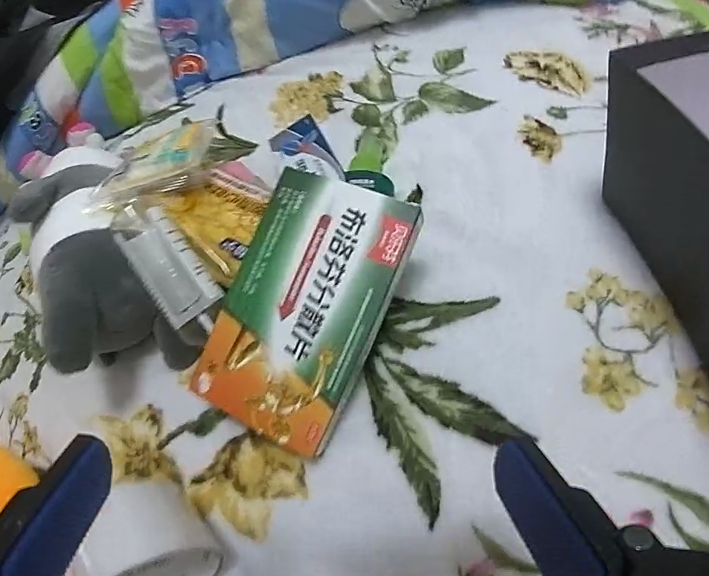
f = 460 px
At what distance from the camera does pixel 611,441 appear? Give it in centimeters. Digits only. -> 20
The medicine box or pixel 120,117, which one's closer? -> medicine box
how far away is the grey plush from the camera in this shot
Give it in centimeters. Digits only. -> 26
